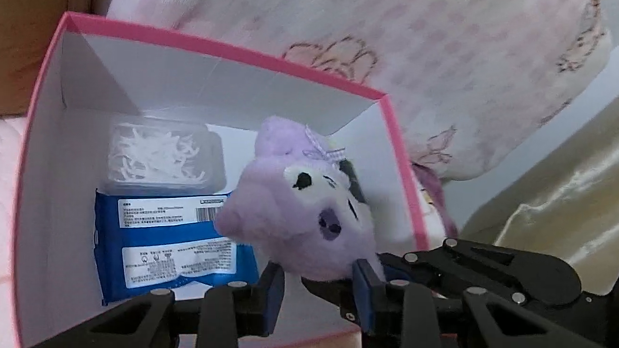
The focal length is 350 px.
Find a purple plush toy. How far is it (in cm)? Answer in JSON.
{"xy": [291, 205], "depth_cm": 14.2}
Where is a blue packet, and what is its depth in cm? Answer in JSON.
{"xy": [152, 241], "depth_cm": 23.4}
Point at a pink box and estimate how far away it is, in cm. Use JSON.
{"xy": [101, 66], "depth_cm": 21.0}
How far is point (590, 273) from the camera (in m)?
0.560
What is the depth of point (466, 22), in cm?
27.9
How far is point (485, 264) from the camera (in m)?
0.170
